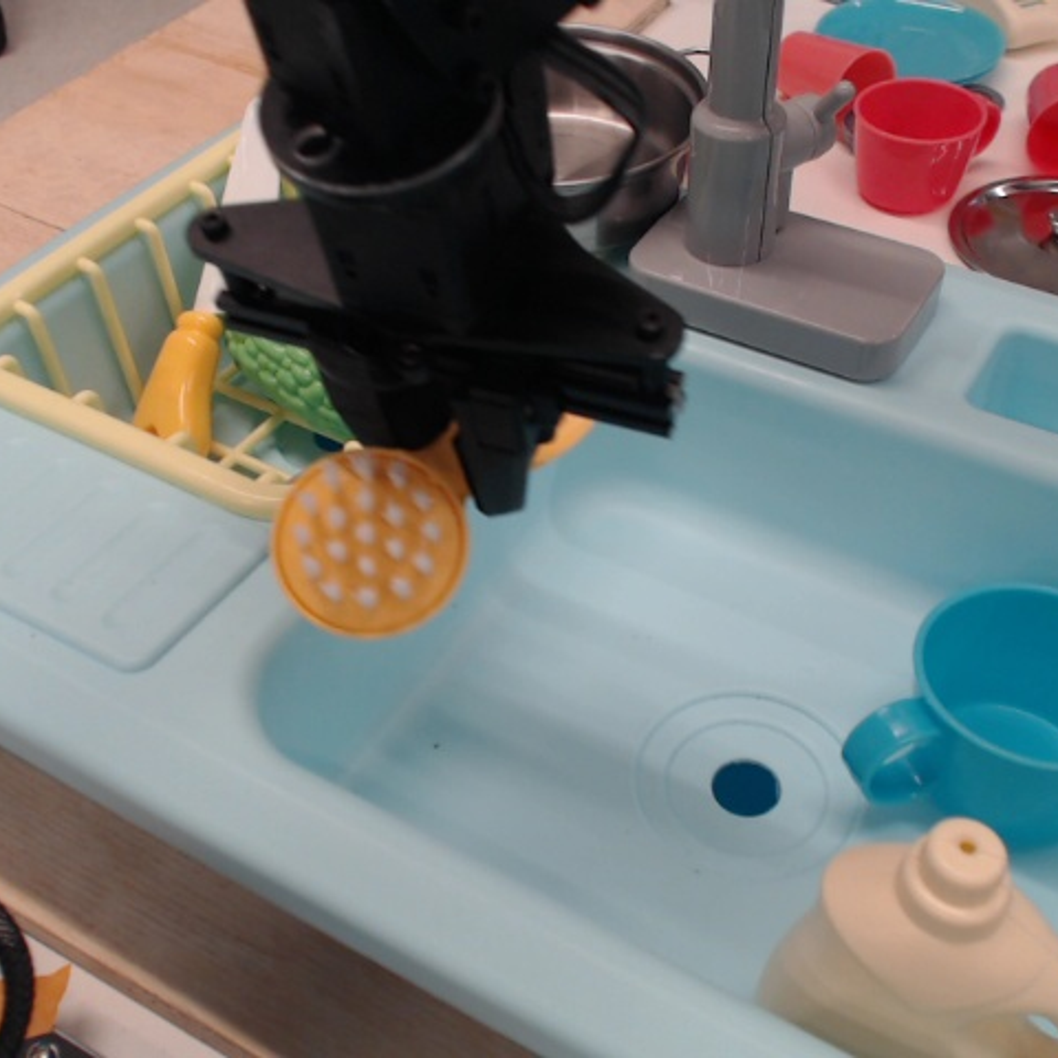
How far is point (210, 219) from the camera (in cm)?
27.0
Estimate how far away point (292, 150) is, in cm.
21.5
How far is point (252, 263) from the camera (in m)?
0.263
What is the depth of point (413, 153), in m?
0.212
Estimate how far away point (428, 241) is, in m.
0.230
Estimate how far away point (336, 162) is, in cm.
21.3
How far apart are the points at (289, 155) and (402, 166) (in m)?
0.019
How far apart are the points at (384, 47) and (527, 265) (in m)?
0.069
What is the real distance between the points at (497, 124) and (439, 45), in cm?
2.9
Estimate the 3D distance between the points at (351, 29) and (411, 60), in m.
0.013
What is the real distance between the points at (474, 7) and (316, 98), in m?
0.032
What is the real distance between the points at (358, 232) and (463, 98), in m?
0.033
